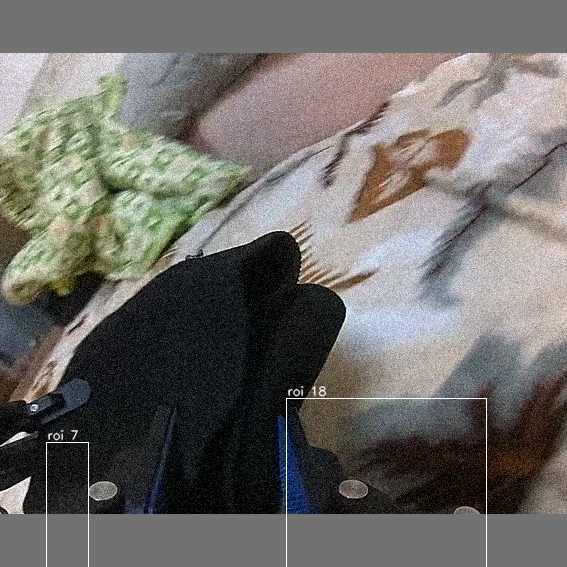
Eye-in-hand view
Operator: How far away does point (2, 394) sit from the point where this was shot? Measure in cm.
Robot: From where the picture was taken, point (2, 394) is about 107 cm away.
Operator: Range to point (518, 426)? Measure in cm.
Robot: From the look of it, point (518, 426) is 15 cm from the camera.
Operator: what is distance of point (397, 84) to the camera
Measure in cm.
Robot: The camera is separated from point (397, 84) by 50 cm.
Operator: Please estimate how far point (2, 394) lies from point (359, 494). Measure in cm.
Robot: Point (359, 494) lies at a distance from point (2, 394) of about 145 cm.
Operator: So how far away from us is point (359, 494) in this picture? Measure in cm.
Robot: From the lens, point (359, 494) is about 7 cm away.
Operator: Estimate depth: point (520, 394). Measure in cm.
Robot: Point (520, 394) appears at a camera distance of 15 cm.
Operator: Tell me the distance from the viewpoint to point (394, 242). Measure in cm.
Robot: From where the picture was taken, point (394, 242) is about 29 cm away.
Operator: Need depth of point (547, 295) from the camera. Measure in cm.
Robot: Point (547, 295) lies at roughly 18 cm from the camera.
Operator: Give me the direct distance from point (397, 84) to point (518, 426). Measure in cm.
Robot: Between point (397, 84) and point (518, 426), the distance is 50 cm.
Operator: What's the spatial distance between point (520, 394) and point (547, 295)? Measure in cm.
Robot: Straight-line distance, point (520, 394) to point (547, 295): 6 cm.
